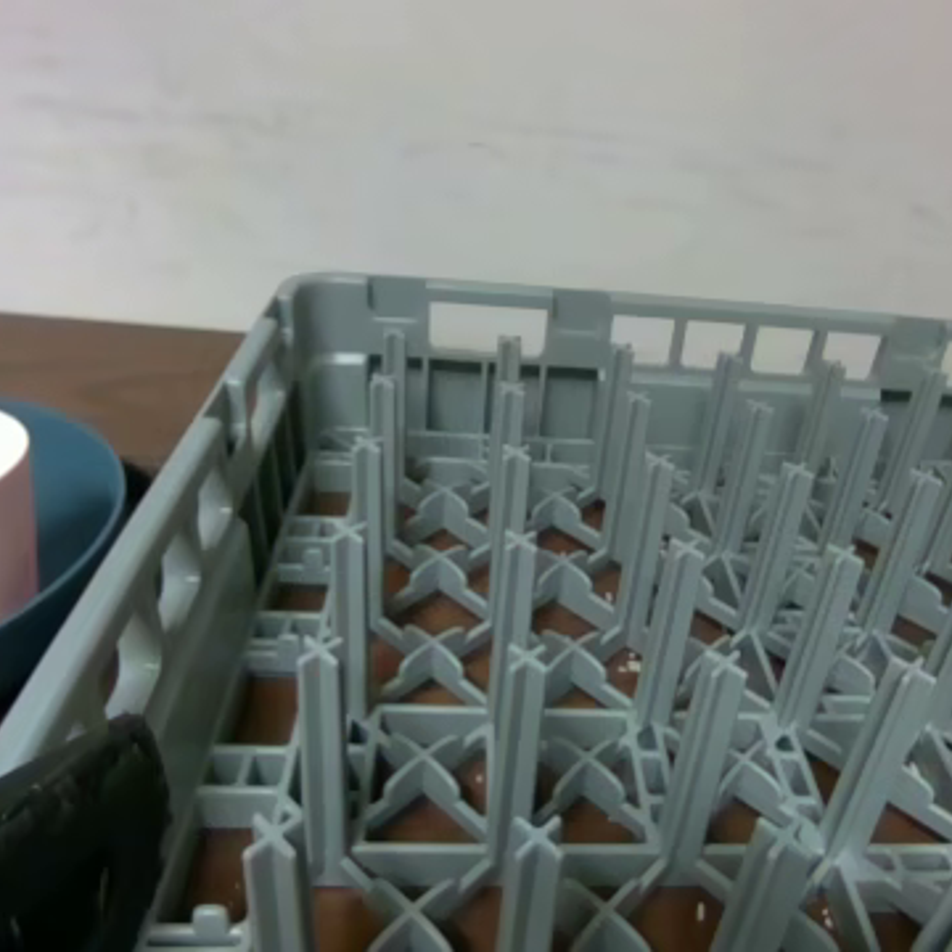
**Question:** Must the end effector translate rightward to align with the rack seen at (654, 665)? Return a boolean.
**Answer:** true

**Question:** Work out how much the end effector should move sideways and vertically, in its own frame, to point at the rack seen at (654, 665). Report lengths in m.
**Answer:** It's 0.029 metres right and 0.110 metres down in the gripper's frame.

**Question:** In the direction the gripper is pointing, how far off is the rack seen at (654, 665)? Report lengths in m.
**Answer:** 0.167 metres from the fingertips.

